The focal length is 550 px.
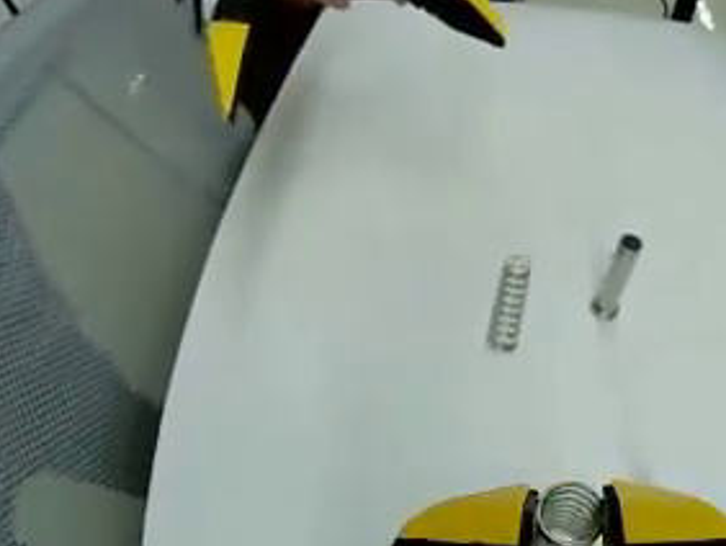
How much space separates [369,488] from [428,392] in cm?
5.6

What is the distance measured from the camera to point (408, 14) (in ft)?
1.594

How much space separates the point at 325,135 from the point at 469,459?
0.247 metres

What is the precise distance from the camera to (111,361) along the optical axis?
298 millimetres

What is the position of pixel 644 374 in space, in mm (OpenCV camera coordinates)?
(141, 54, 247)

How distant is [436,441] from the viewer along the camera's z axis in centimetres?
24.7

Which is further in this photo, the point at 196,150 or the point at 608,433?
the point at 196,150

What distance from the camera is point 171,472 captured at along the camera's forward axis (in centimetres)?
25.5

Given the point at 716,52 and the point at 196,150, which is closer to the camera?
the point at 196,150

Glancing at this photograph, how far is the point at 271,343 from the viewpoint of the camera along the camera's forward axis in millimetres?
291

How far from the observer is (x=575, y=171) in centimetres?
33.7

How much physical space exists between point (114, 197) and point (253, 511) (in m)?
0.195

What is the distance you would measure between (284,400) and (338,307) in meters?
0.060

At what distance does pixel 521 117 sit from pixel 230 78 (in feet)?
0.757

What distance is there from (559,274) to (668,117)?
0.616ft

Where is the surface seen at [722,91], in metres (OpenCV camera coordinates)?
(0.303, -0.163, 0.379)

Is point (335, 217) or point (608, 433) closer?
point (608, 433)

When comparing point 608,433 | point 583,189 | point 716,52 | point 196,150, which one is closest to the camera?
point 608,433

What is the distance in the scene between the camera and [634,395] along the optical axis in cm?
24.1

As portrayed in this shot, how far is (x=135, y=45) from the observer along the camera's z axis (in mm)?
310

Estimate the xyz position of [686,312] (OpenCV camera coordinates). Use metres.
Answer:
(0.177, 0.024, 0.263)

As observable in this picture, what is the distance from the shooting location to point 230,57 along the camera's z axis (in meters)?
0.235

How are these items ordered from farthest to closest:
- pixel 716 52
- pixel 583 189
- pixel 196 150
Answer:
pixel 716 52, pixel 196 150, pixel 583 189
